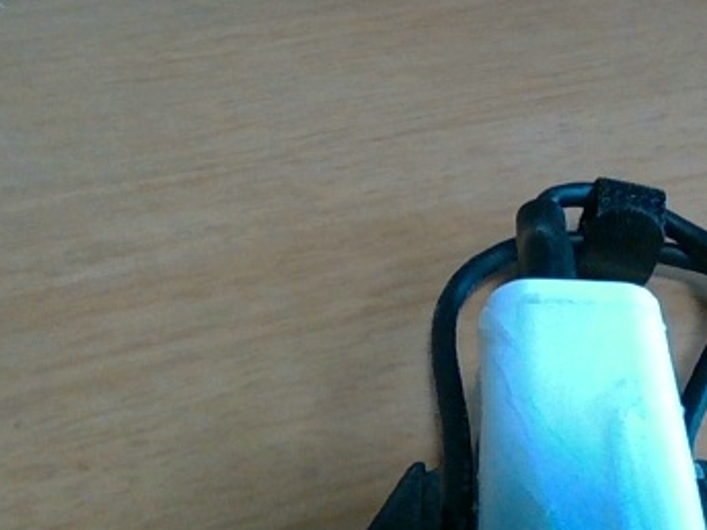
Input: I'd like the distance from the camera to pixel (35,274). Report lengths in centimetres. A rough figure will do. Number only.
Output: 17
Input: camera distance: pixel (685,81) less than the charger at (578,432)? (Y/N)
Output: N
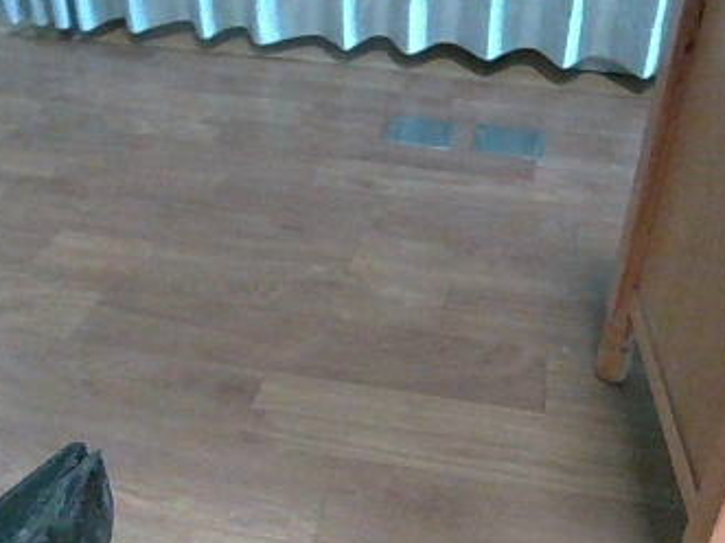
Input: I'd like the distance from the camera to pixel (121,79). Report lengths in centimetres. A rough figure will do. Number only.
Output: 185
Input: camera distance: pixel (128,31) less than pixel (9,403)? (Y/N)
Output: N
